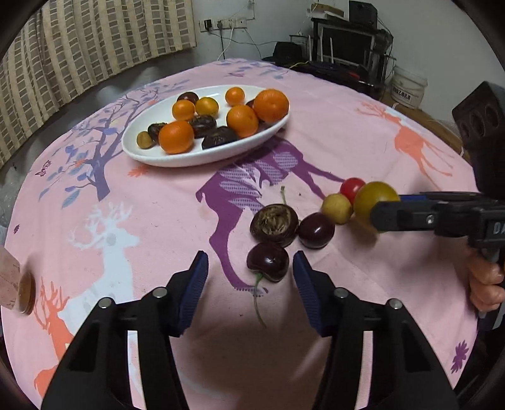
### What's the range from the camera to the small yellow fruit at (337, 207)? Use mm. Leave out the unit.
151

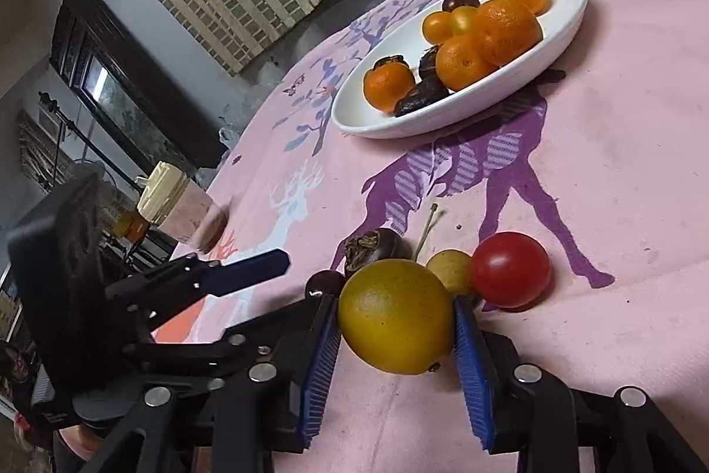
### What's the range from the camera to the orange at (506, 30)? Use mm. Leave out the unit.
180

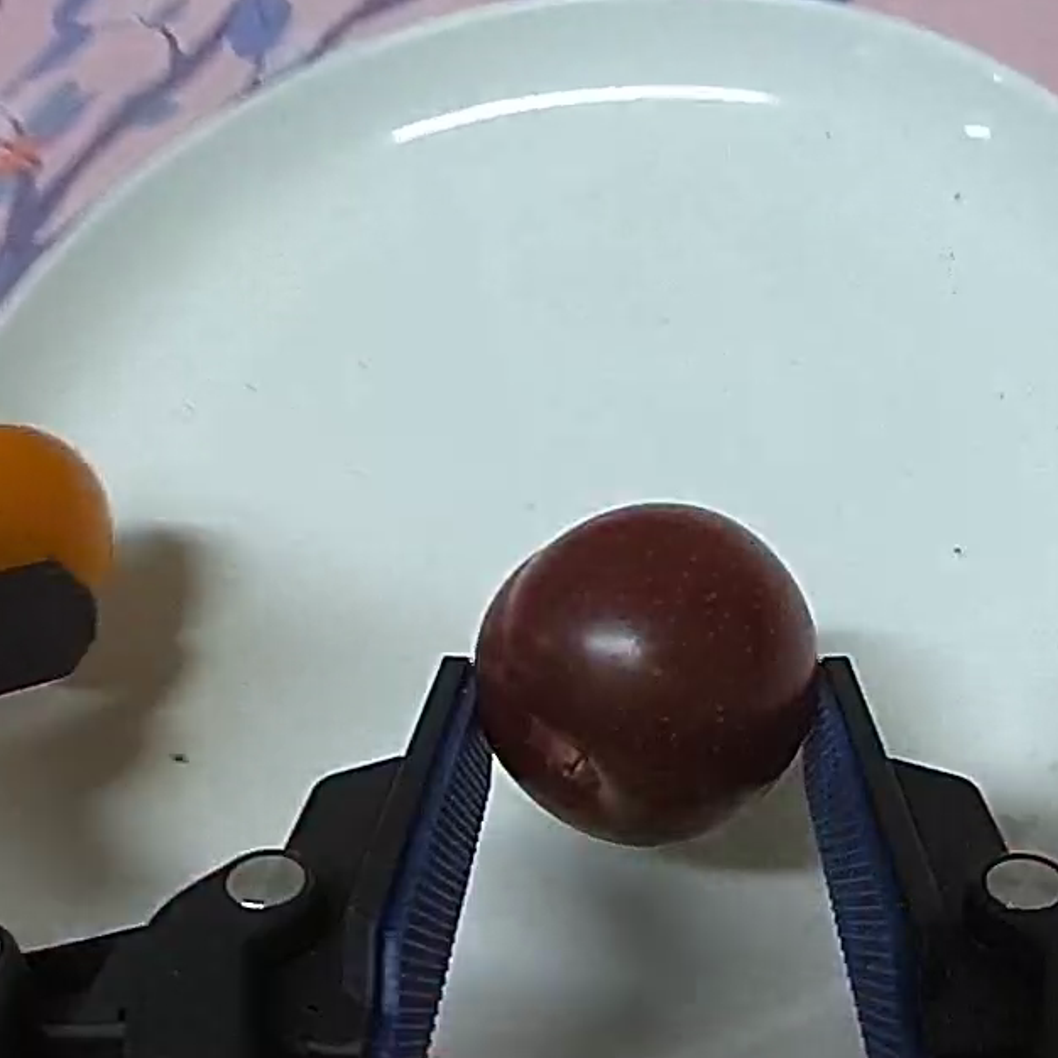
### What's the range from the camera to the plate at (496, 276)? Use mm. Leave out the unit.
228

